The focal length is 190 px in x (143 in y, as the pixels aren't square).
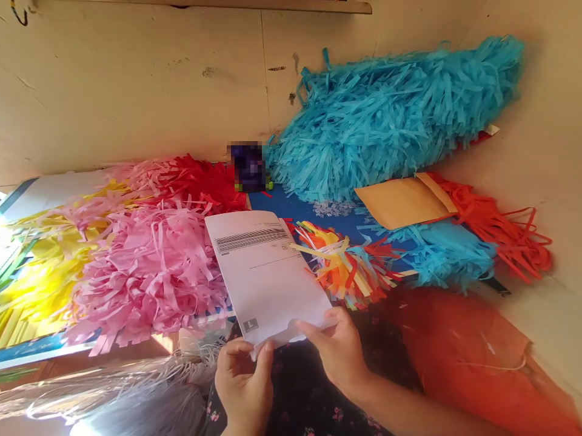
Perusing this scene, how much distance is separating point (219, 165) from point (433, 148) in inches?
23.77

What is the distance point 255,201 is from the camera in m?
0.520

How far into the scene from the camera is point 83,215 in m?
0.398

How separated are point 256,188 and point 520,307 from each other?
2.707 feet

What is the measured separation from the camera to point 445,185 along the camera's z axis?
515 millimetres

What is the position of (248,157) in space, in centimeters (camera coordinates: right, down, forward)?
(-11.1, -20.8, 49.3)

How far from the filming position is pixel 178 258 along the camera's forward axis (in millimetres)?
352

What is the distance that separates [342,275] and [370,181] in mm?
349

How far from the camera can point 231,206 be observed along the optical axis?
45.2 centimetres

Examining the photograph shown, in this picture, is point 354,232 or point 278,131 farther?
point 278,131

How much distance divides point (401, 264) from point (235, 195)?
1.414 ft

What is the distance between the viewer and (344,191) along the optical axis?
0.533 meters

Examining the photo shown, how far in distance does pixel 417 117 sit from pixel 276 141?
372 mm

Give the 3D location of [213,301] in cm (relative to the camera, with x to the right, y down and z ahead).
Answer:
(-13.6, 19.6, 33.7)

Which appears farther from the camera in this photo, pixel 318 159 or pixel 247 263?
pixel 318 159

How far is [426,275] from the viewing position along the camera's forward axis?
378 millimetres

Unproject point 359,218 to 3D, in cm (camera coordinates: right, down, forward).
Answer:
(17.2, 0.3, 48.4)

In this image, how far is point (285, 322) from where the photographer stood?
301mm

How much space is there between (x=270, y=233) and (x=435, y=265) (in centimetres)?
33.9

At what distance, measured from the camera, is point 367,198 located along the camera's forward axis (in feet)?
1.617

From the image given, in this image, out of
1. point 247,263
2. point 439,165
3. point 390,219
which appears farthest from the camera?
point 439,165

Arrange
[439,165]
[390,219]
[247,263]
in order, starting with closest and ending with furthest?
1. [247,263]
2. [390,219]
3. [439,165]
